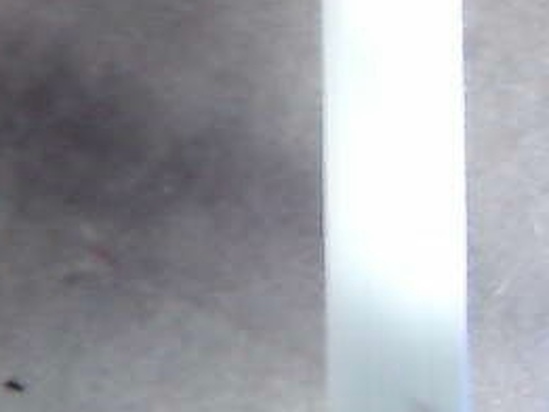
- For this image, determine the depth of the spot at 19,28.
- 279 millimeters.
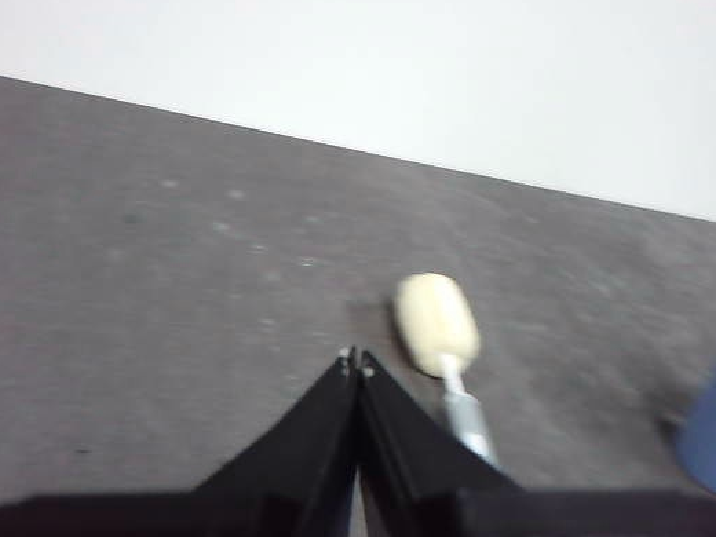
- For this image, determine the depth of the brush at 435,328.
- 450 millimeters.
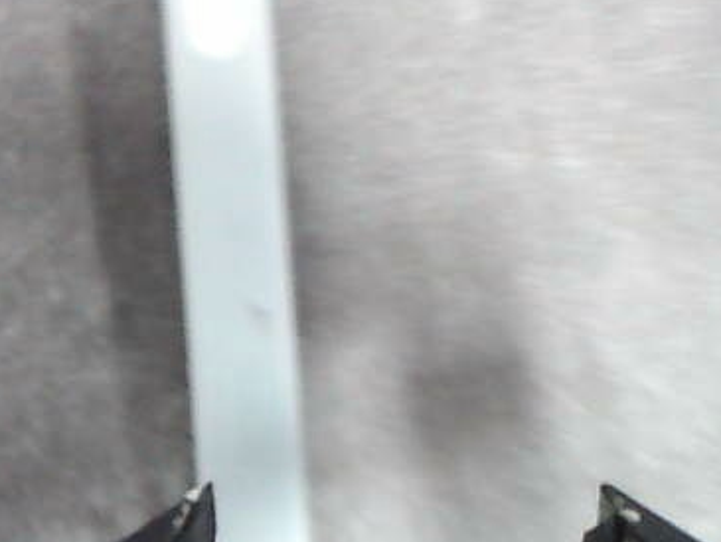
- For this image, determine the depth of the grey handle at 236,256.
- 170 millimeters.
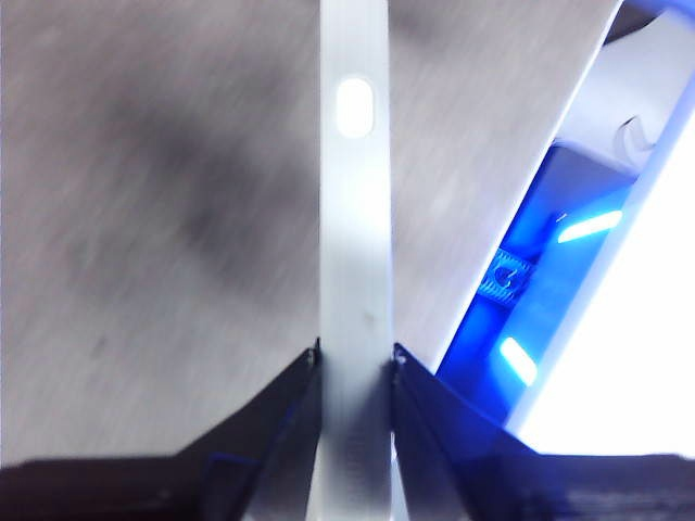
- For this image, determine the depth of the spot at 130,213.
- 242 millimeters.
